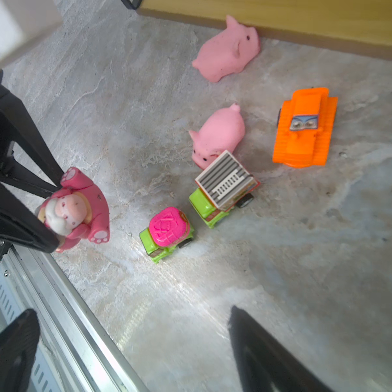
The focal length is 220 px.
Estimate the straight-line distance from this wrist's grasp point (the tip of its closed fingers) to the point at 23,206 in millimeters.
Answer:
83

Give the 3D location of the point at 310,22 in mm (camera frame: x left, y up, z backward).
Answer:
(-75, 112, -179)

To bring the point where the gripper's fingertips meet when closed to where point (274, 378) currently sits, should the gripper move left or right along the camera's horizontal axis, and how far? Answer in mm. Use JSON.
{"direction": "right", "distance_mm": 49}

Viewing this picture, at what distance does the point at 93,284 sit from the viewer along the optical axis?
229 millimetres

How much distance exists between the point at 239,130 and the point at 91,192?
0.116 metres

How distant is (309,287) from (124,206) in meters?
0.164

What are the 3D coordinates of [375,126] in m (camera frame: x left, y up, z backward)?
(-0.104, 0.040, -0.170)

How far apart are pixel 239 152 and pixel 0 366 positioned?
187mm

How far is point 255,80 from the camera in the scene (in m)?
0.198

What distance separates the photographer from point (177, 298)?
19.6cm

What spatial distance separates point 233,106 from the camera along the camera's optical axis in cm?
17.7

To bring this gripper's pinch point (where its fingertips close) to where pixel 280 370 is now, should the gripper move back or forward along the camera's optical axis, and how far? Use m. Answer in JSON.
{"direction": "back", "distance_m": 0.019}

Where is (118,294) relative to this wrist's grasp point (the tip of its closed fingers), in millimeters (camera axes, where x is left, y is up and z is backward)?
(54, -46, -126)

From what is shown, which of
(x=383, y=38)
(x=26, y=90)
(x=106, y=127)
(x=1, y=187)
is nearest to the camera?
(x=1, y=187)

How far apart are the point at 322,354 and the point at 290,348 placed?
16mm

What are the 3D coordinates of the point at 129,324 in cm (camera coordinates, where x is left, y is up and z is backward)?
(6.6, -12.0, -20.8)

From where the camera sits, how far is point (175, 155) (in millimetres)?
214

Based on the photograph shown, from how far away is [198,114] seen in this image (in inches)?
8.30

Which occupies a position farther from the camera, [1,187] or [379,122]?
[379,122]

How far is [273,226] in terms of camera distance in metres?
0.180

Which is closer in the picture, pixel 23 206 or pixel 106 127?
pixel 23 206

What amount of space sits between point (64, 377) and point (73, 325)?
55 millimetres

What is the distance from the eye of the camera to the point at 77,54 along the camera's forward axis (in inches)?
11.37

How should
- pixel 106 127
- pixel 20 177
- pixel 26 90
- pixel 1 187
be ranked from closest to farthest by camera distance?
pixel 1 187 → pixel 20 177 → pixel 106 127 → pixel 26 90

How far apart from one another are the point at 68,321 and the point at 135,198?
0.539ft

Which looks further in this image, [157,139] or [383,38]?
[157,139]

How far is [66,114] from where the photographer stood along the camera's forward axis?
28.2 centimetres
